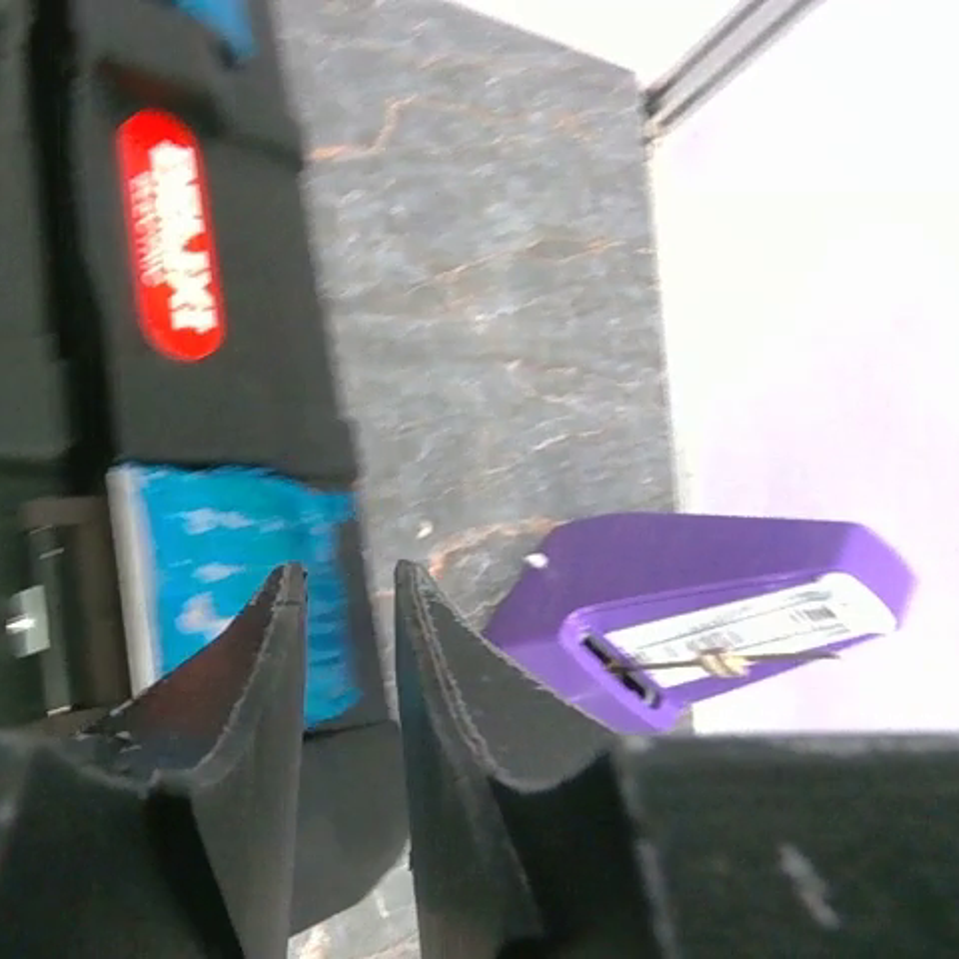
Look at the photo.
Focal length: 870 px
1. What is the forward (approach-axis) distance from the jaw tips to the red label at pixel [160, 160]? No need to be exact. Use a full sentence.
Measured along the approach axis, the fingertips are short of the red label by 15 cm.
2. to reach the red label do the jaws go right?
no
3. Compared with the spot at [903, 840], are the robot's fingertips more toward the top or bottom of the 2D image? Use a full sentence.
The robot's fingertips are closer to the top edge than the spot at [903, 840].
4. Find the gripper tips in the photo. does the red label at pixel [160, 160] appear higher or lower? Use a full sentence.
In the photo, the red label at pixel [160, 160] appears higher than the gripper tips.
